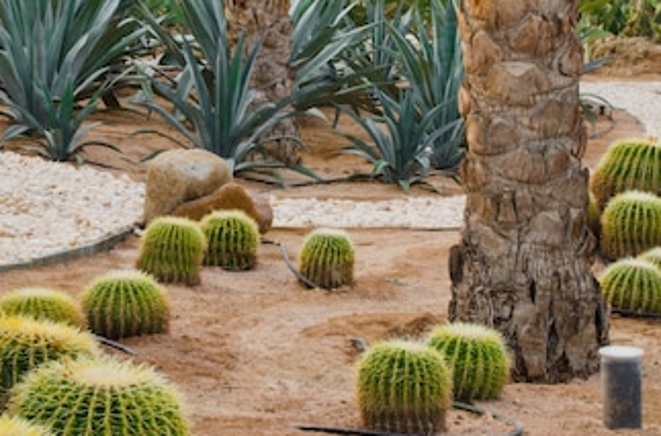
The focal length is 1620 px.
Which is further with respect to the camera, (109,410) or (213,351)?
(213,351)

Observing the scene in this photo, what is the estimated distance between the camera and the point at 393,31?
38.4ft

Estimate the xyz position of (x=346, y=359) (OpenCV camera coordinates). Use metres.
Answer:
(0.06, 0.56, 6.47)

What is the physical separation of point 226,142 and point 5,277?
341 cm

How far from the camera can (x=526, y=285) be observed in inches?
248

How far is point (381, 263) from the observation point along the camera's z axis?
858 cm

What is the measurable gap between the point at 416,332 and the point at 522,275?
71 cm

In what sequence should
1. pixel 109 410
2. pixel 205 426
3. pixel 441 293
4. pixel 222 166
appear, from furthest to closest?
1. pixel 222 166
2. pixel 441 293
3. pixel 205 426
4. pixel 109 410

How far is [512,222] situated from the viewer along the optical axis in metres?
6.27

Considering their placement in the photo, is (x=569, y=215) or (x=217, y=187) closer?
(x=569, y=215)

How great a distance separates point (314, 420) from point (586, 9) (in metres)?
11.8

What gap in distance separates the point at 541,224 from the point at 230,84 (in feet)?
15.7

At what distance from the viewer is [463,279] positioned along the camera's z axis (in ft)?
21.1

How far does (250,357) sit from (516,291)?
3.53 ft

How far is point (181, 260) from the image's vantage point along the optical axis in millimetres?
7601

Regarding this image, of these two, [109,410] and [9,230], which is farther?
[9,230]

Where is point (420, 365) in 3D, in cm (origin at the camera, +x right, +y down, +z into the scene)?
(30, 48, 537)

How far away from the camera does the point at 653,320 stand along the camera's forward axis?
7278 mm

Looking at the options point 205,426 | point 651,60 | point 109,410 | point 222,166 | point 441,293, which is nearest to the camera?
point 109,410

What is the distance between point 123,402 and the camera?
429cm

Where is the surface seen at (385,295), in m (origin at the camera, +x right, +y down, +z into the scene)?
(0.26, 0.37, 7.70)

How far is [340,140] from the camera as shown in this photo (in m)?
12.8

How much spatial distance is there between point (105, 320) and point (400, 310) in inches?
60.0
